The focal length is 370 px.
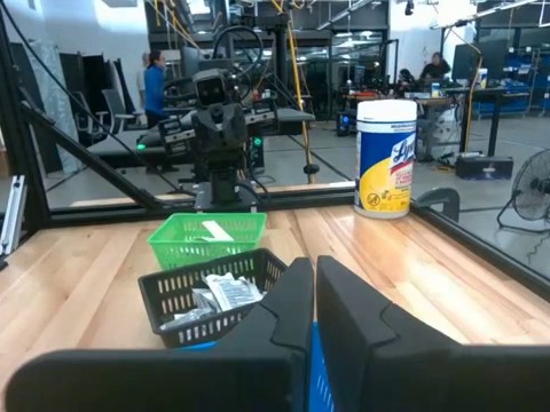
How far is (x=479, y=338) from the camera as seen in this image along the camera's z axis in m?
0.369

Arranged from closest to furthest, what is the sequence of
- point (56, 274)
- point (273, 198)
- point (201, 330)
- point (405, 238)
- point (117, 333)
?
point (201, 330) < point (117, 333) < point (56, 274) < point (405, 238) < point (273, 198)

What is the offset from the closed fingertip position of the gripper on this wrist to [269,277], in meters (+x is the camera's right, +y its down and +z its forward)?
(-0.019, 0.069, 0.346)

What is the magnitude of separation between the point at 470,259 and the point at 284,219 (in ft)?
1.083

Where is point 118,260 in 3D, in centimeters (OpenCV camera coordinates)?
(-24.3, 8.5, 57.9)

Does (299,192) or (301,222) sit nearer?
(301,222)

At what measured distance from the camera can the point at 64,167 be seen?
156.11 inches

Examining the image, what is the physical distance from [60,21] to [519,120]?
18.713 feet

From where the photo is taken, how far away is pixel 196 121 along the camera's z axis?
559 mm

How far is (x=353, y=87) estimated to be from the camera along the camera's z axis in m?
4.536

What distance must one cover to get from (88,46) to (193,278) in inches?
179.90

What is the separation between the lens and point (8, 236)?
2.077ft

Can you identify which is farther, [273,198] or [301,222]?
[273,198]

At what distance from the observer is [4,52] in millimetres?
640

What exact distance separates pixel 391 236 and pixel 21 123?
69.0cm

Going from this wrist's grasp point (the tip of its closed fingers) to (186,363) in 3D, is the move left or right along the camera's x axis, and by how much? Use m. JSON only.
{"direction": "left", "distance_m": 0.021}

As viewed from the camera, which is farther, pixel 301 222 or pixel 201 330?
pixel 301 222

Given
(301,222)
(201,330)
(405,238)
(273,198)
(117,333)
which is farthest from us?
(273,198)

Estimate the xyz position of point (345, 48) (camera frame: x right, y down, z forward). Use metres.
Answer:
(0.878, -1.957, 4.576)

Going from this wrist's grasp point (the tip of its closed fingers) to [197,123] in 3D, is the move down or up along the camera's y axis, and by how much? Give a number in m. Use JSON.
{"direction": "up", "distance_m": 0.143}

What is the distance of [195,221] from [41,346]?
0.887 feet

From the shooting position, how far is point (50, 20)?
13.241ft

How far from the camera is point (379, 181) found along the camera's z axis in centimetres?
67.6

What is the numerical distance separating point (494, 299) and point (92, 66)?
14.970 ft

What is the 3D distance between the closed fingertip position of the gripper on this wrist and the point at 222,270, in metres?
0.355

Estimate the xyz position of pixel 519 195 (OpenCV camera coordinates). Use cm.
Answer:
(151.7, -6.7, 224.9)

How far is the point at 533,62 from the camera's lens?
14.212ft
